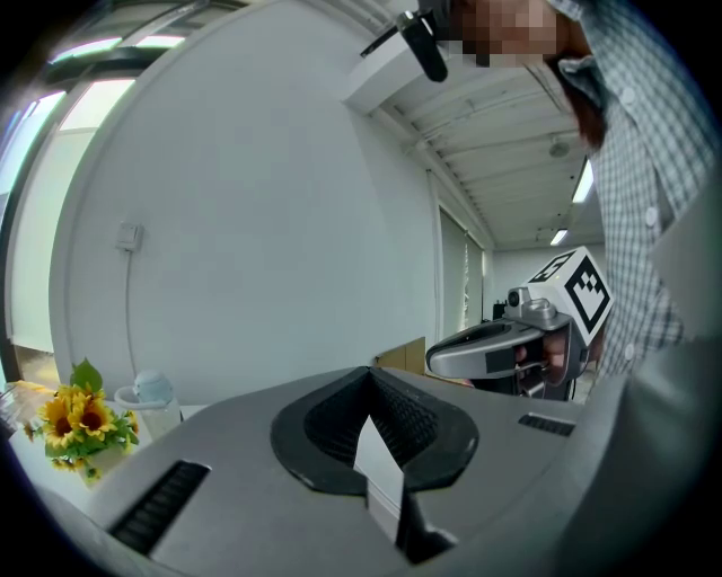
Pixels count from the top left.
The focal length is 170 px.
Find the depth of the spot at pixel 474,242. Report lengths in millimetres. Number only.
3303
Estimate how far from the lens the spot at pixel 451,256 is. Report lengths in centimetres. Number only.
225.6
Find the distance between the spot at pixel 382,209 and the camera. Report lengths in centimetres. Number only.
101.5
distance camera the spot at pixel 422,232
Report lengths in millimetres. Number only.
1358
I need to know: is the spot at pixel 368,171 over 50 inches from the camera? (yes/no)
no
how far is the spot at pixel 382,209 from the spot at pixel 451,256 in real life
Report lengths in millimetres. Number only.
1682
